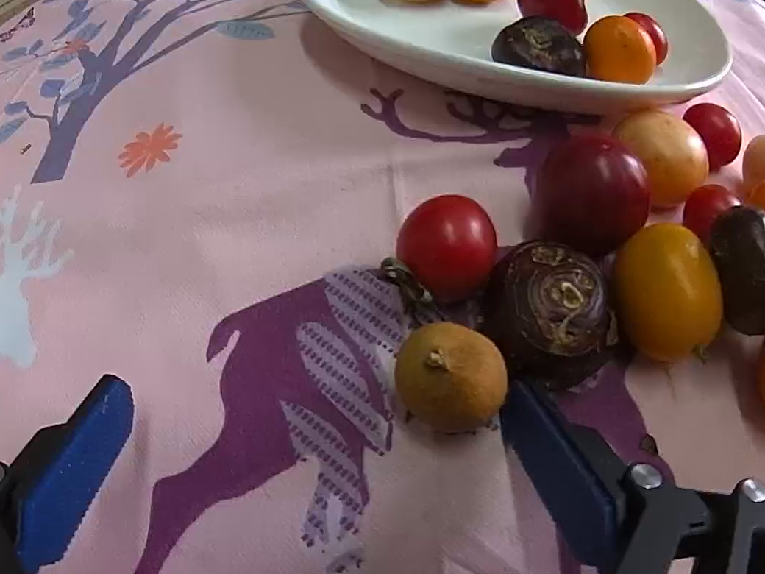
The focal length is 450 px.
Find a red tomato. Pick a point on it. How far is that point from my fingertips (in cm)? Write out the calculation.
Where the fingertips would meet: at (314, 373), depth ≈ 13.1 cm
Red tomato: at (446, 239), depth ≈ 11.8 cm
Forward = object depth − fingertip depth = 11.8 − 13.1 = -1.3 cm
Right of the fingertips ≈ 3.5 cm
Down from the fingertips ≈ -3.9 cm
Distance = √(forward² + right² + down²) = √((-1.3)² + 3.5² + (-3.9)²) = 5.4 cm
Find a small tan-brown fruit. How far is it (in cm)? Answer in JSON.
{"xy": [451, 372], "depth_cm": 9.8}
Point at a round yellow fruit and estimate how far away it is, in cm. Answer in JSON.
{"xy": [663, 272], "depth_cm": 9.5}
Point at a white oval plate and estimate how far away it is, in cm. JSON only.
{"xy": [438, 53], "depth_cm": 15.1}
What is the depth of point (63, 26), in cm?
35.2
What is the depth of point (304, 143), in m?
0.182
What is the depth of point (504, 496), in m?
0.099
